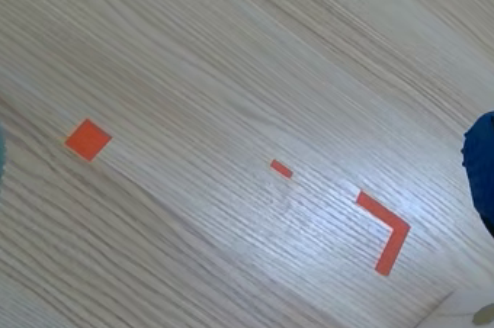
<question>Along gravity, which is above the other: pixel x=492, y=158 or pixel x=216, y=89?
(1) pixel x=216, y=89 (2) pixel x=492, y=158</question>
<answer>2</answer>
